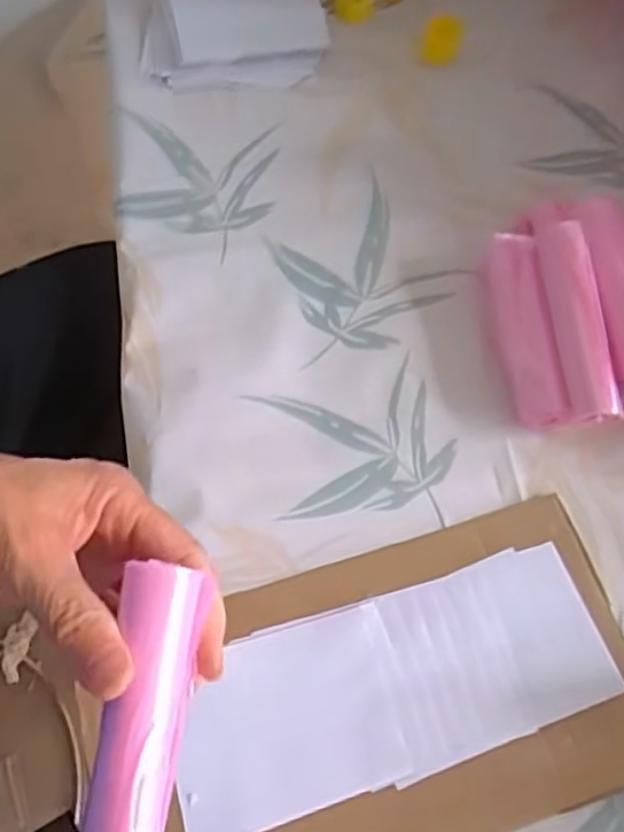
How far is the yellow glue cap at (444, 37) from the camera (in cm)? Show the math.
Opposite edges: (441, 14), (441, 66)
Real span ≈ 3.9 cm
Span in pixels = 66 - 14 = 52 px
Focal length ≈ 770 px
Distance from the camera = focal length × real span / span in pixels = 770 × 3.9 / 52 = 57.8 cm
